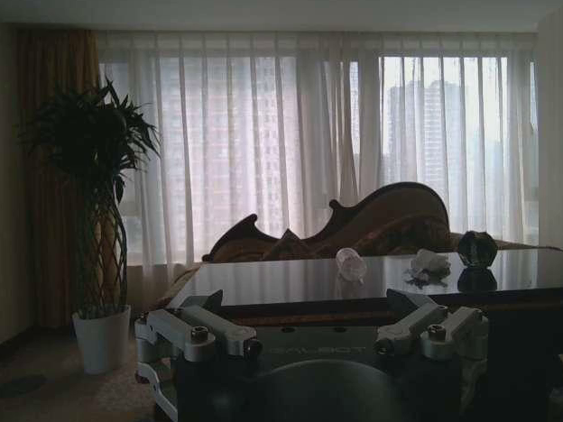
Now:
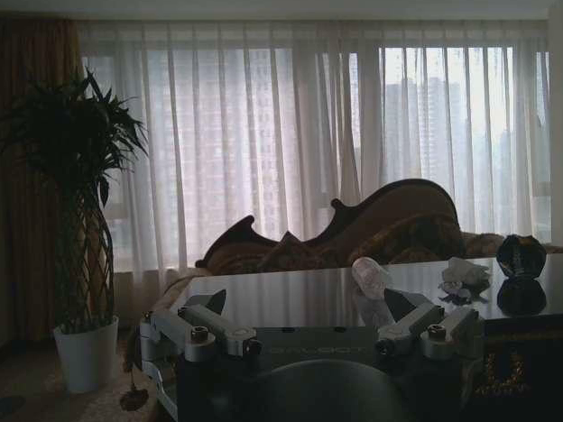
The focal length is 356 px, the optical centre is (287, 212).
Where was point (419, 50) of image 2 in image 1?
[417, 59]
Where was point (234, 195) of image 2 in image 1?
[239, 195]
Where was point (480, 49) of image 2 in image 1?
[475, 59]
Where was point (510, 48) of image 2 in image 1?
[504, 58]
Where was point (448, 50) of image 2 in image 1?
[445, 59]
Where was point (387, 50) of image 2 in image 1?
[386, 59]
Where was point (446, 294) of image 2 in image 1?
[411, 278]
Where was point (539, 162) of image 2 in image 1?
[531, 168]
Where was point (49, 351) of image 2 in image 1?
[65, 337]
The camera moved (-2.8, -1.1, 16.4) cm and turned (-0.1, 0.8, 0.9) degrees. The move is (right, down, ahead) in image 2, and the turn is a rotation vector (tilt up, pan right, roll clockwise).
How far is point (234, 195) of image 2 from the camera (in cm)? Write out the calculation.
Match in image 1: (239, 195)
Lens distortion: small
Without the rotation = (239, 195) rotated by (0.1, -0.8, -0.9) degrees = (234, 195)
Parallax in x = 234 - 234 = 0 px, too small to triangulate
Depth by eye ≈ 277.8 cm
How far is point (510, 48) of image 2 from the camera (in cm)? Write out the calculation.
Match in image 1: (504, 58)
Lens distortion: small
Without the rotation = (504, 58) rotated by (0.1, -0.8, -0.9) degrees = (495, 55)
Parallax in x = 495 - 510 = -15 px
Pixels from centre = 495 - 287 = 208 px
Depth = (focal length × move right - pixels from centre × move ahead) / parallax = (356 × (-2.8) - 208 × 16.4) / (-15) = (-996.8 - 3411.2) / (-15) = -4408 / (-15) = 293.9 cm
